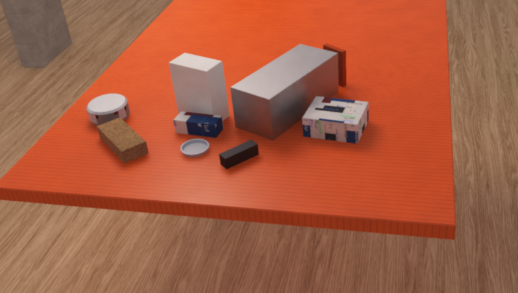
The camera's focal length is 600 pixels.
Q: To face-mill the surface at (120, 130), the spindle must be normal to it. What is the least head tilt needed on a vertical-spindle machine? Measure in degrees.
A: About 0 deg
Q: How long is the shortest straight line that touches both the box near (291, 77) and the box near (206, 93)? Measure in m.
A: About 0.037 metres
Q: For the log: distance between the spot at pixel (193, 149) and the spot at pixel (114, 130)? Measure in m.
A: About 0.164 metres
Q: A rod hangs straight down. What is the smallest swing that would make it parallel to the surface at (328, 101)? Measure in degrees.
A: About 90 deg
